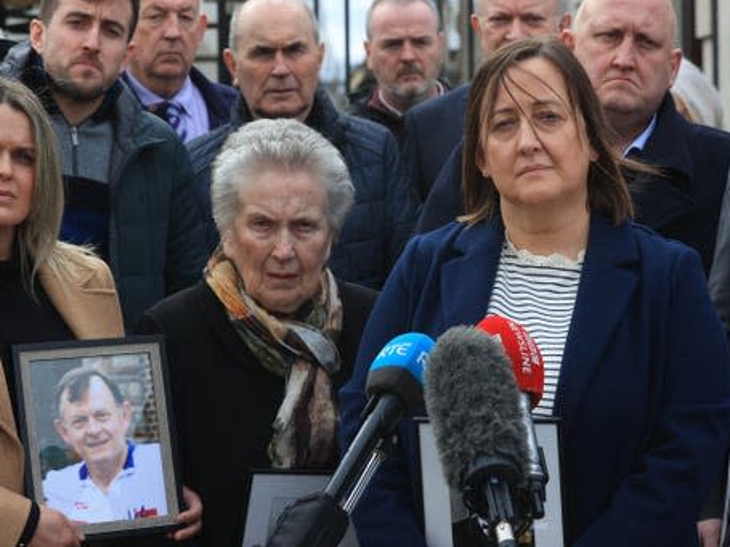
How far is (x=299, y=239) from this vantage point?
713cm

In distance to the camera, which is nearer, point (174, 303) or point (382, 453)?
point (382, 453)

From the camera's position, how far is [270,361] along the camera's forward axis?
700cm

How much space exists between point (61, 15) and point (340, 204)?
2131 millimetres

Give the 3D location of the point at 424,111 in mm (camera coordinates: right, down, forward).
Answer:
(195, -531, 9349)

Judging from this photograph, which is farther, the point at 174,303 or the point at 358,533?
the point at 174,303

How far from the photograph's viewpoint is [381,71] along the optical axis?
464 inches

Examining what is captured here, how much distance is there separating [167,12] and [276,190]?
4.03 meters

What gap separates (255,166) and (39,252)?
0.65 meters

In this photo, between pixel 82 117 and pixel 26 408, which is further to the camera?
pixel 82 117

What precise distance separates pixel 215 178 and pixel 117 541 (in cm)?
107

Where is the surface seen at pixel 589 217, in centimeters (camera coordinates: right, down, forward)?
(49, -12, 625)

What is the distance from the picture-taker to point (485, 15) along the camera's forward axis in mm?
10236

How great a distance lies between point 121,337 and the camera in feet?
21.5

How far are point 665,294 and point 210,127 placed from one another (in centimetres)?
553

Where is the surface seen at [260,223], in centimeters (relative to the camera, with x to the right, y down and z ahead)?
(-26, -12, 714)

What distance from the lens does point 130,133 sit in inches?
342

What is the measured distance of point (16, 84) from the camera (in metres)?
6.99

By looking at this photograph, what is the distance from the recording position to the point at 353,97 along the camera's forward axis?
12.8 meters

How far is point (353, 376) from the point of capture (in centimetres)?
633

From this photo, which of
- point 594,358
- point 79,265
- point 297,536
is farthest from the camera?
point 79,265

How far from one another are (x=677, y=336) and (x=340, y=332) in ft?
4.67

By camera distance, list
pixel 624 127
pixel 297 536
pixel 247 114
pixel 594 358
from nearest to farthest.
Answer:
pixel 297 536
pixel 594 358
pixel 624 127
pixel 247 114
